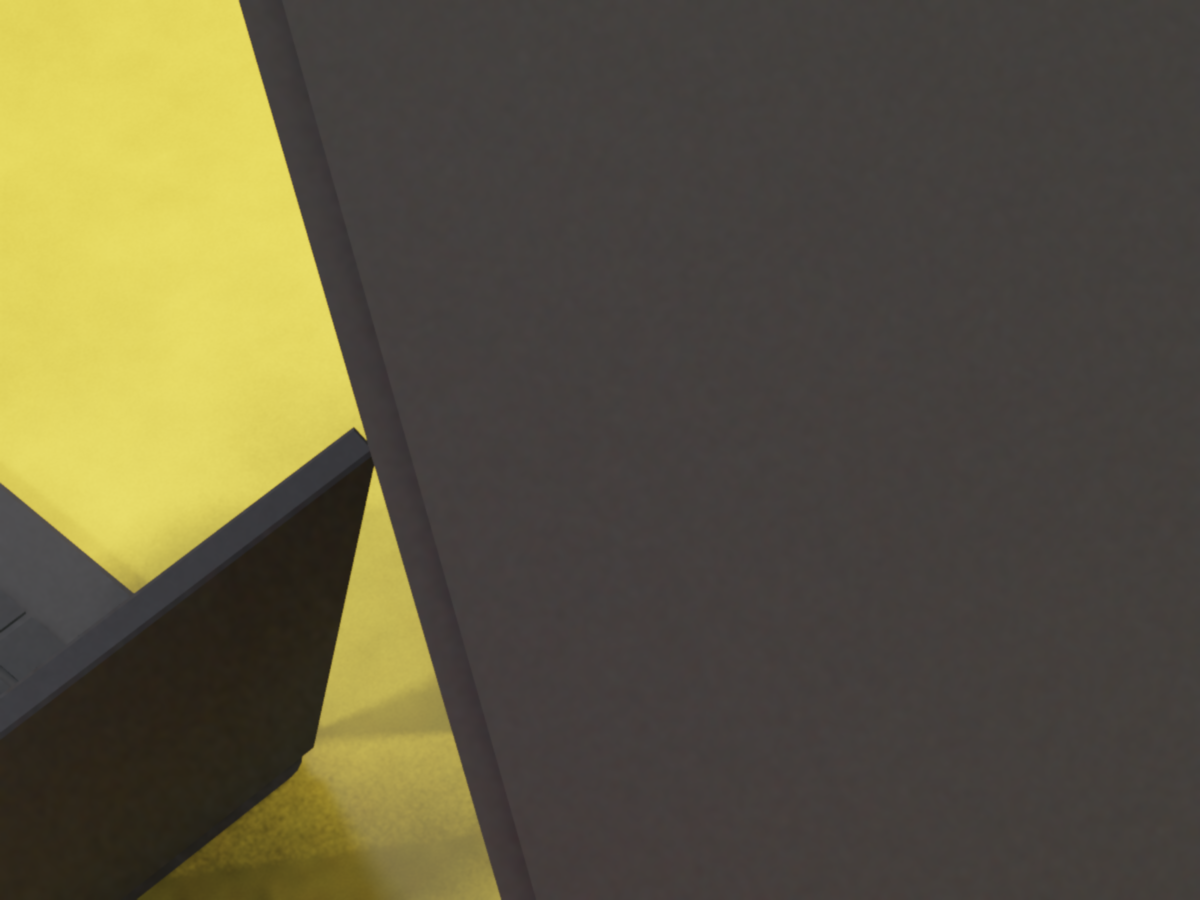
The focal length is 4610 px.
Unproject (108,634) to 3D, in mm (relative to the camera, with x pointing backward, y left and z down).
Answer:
(-1006, 107, 40)

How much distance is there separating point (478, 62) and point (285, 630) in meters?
0.506

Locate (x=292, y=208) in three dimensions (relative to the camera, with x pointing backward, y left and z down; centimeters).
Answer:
(-135.4, 9.0, -7.1)

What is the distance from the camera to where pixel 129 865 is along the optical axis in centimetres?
116.2

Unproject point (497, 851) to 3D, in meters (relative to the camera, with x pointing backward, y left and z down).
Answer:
(-0.732, 0.016, 0.064)

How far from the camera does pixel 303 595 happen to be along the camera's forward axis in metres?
1.082

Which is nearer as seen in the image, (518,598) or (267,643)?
(518,598)

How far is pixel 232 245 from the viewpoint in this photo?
53.07 inches

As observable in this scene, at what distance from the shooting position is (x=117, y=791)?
1.098 m

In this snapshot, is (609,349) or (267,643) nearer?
(609,349)

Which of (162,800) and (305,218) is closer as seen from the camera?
(305,218)

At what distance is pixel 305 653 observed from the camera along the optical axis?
1125 millimetres

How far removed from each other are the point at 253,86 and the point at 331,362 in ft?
0.400

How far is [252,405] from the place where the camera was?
130.3 centimetres

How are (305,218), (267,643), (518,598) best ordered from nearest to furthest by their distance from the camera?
(305,218) < (518,598) < (267,643)

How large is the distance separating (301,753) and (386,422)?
0.553m

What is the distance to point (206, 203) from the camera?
1361 millimetres

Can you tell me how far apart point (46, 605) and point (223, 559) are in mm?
242

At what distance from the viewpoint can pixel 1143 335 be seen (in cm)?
64.4

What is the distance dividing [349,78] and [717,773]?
0.157m

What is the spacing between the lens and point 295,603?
1083 millimetres

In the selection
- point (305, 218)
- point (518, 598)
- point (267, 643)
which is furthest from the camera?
point (267, 643)

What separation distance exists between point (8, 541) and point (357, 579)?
98 mm
